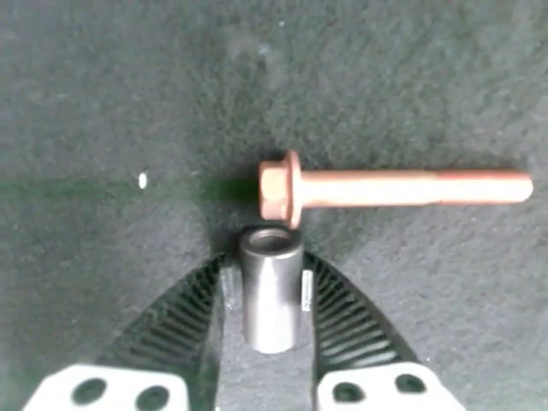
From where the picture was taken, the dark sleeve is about 12 cm away.
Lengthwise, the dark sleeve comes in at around 4 cm.
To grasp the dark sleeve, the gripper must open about 2 cm.
